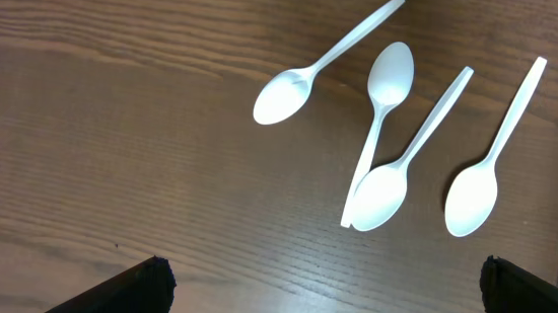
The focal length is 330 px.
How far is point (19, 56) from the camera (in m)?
0.328
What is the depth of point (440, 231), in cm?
28.2
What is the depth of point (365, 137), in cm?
29.1
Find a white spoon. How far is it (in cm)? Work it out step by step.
Position in the image: (379, 194)
Edge pixels: (355, 228), (470, 68)
Size in the image = √((470 − 355)² + (228 − 68)²) = 197 px
Real size ≈ 17.0 cm
Distance = focal length × real size ÷ size in the image = 330 × 17.0 ÷ 197 = 28.5 cm
